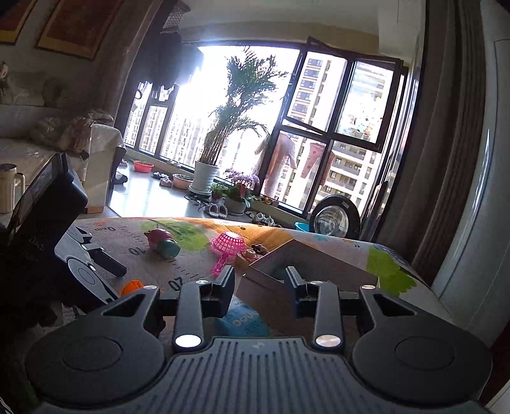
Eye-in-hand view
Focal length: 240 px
the depth at the teal toy located at column 169, row 249? (in cm)
Answer:
37.3
Measure the pink round toy located at column 155, row 236 to the teal toy located at column 169, row 249, straight line. (in cm)
Answer:
3.3
Can you tell whether the teal toy located at column 169, row 249 is broader than 5 cm? Write 1 for yes and 0 for no.
Answer:
0
I want to know how far the pink round toy located at column 155, row 236 is from the camera. (in cm)
Answer:
37.1
